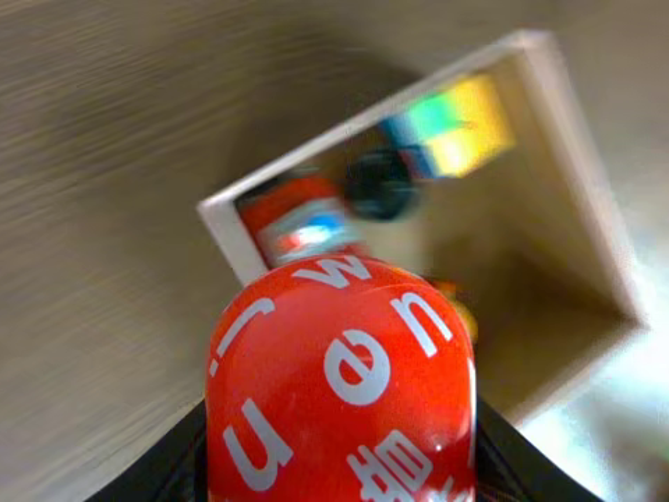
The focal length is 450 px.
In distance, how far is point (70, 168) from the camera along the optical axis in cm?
27.1

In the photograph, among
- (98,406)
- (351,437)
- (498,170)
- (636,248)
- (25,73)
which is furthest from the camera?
(636,248)

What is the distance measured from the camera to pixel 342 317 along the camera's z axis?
73 mm

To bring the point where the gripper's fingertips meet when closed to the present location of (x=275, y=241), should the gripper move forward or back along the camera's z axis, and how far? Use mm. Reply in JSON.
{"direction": "forward", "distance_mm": 144}

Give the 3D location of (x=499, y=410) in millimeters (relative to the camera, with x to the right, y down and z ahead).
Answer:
(96, 93, 260)

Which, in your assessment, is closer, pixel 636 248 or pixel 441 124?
pixel 441 124

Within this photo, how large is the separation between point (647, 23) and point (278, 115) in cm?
32.0

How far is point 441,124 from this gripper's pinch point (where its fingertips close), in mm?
219

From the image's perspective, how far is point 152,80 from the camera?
0.28m

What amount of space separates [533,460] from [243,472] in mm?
42

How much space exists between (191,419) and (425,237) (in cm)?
27.0

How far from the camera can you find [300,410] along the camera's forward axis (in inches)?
2.69

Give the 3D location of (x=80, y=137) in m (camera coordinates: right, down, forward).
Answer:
(-0.151, -0.067, 0.270)

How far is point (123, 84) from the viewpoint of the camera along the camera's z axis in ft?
0.90

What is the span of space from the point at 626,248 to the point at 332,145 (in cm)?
27.1

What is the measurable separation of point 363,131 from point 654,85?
26.4cm

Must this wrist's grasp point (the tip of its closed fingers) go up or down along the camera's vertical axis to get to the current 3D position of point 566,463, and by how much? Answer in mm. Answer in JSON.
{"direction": "down", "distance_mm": 150}

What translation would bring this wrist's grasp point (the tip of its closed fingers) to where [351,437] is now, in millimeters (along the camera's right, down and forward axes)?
(1, -6, -28)

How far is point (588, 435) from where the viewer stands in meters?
0.39

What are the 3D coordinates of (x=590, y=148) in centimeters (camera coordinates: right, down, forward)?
(20.8, -8.3, 36.1)

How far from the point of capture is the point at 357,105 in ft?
1.02

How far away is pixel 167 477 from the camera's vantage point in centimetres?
6.2

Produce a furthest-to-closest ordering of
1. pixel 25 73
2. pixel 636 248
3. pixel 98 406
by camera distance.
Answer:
pixel 636 248
pixel 98 406
pixel 25 73

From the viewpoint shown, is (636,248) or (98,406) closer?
(98,406)

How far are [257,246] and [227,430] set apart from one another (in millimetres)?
187

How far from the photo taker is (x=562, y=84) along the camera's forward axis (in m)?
0.35

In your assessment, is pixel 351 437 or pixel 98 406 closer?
pixel 351 437
